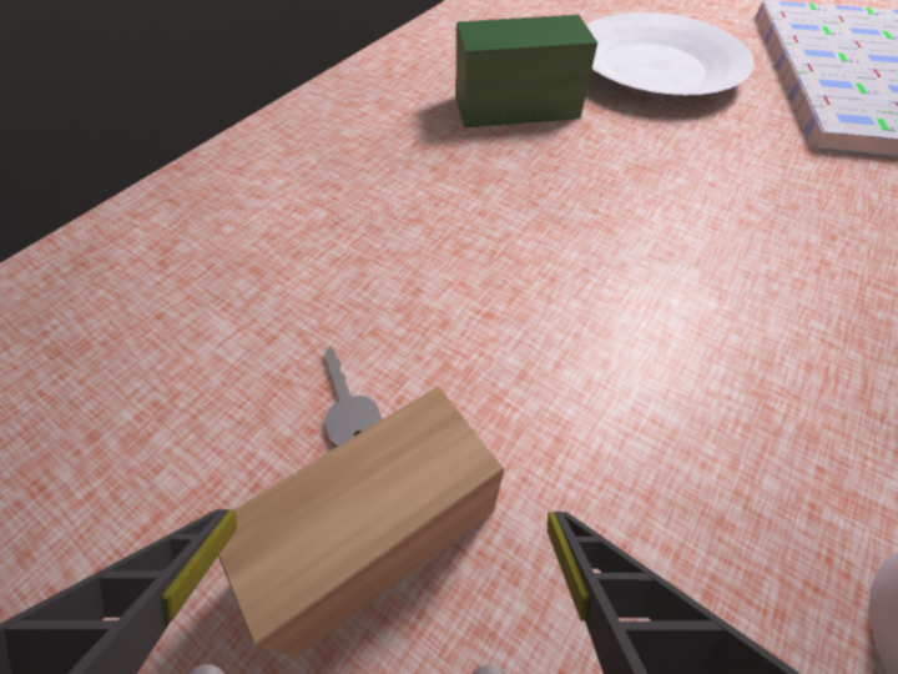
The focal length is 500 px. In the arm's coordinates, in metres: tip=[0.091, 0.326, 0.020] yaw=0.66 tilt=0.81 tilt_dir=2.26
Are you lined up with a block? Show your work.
Block: at (357, 522)
Spot straight below the gripper: (413, 584)
Gap right in the image ≈ -0.016 m
Gap up in the image ≈ 0.011 m
Image right, in the arm's axes = (cos(yaw), sin(yaw)) = (cos(0.66), sin(0.66)) = (0.790, 0.613)
Image up, in the arm's axes = (-sin(yaw), cos(yaw)) = (-0.613, 0.790)
Move = gap right × image right + gap up × image up = -0.016 × (0.790, 0.613) + 0.011 × (-0.613, 0.790) = (-0.019, -0.001) m
New position = tip + move = (0.091, 0.326) + (-0.019, -0.001) = (0.072, 0.325) m
Distance to move = √((-0.019)² + (-0.001)²) = 0.019 m
Lined up (within 0.02 m)? 0.019 < 0.02, so yes
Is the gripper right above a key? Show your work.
Key: at (348, 407)
Spot straight below the gripper: (413, 584)
Gap right in the image ≈ -0.033 m
Gap up in the image ≈ 0.075 m
Image right, in the arm's axes = (cos(yaw), sin(yaw)) = (cos(0.66), sin(0.66)) = (0.790, 0.613)
Image up, in the arm's axes = (-sin(yaw), cos(yaw)) = (-0.613, 0.790)
Move = gap right × image right + gap up × image up = -0.033 × (0.790, 0.613) + 0.075 × (-0.613, 0.790) = (-0.072, 0.039) m
New position = tip + move = (0.091, 0.326) + (-0.072, 0.039) = (0.019, 0.365) m
Distance to move = √((-0.072)² + 0.039²) = 0.082 m
Lined up (within 0.02 m)? 0.082 ≥ 0.02, so no
